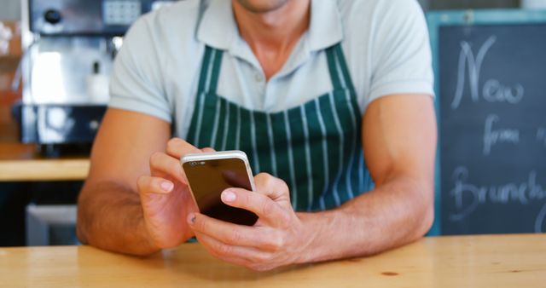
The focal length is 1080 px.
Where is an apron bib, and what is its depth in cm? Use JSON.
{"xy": [290, 137], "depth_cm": 183.1}
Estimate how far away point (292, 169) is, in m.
1.859
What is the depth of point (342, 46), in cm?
182.3
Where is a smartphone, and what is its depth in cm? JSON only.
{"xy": [218, 181], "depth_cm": 126.8}
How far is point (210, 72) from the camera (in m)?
1.855
